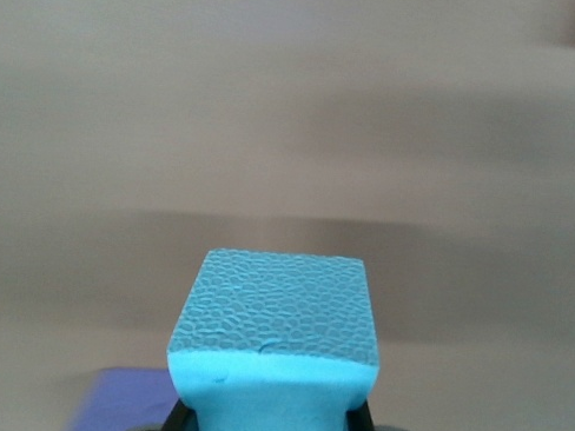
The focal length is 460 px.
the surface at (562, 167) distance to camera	24 centimetres
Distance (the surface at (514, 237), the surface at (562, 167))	4 centimetres
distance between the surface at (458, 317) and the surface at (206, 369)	19 centimetres
